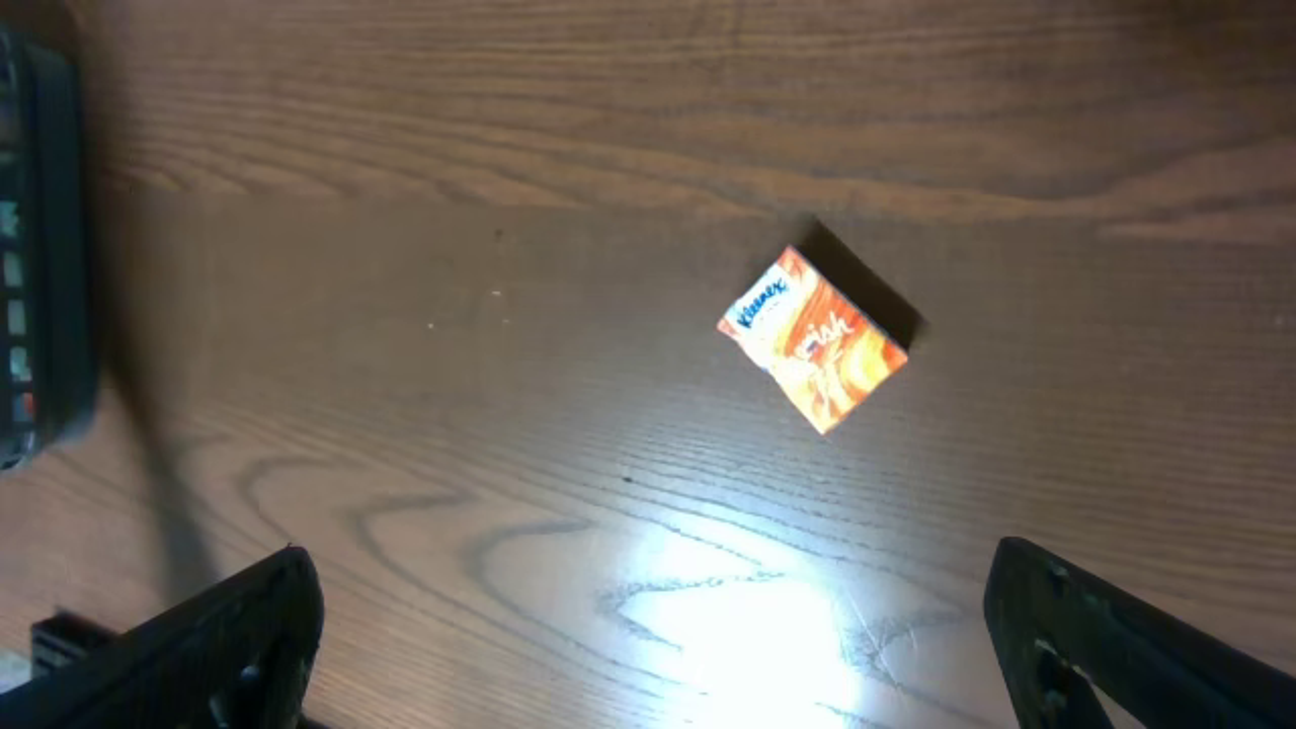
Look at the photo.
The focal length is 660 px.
camera depth of the small orange tissue pack: 0.29 m.
the small orange tissue pack size along longest axis: 0.07 m.
grip width for the small orange tissue pack: 0.05 m.
